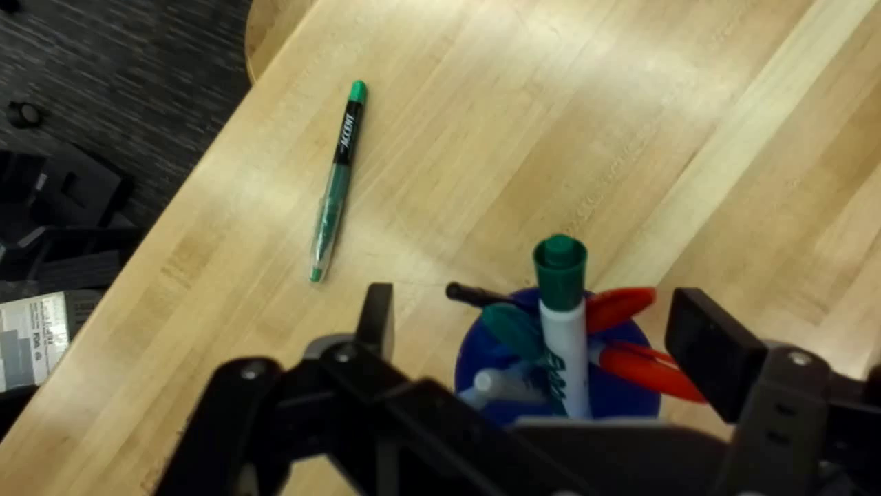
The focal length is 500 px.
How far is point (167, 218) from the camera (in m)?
0.356
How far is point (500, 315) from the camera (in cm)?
21.3
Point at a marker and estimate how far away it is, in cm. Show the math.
Position in the image: (341, 171)
Endpoints: (312, 281), (363, 83)
Size in the image = √((363 - 312)² + (281 - 83)²) = 204 px
Real size ≈ 13.4 cm
Distance = focal length × real size / size in the image = 500 × 13.4 / 204 = 32.8 cm
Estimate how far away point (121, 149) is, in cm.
163.0
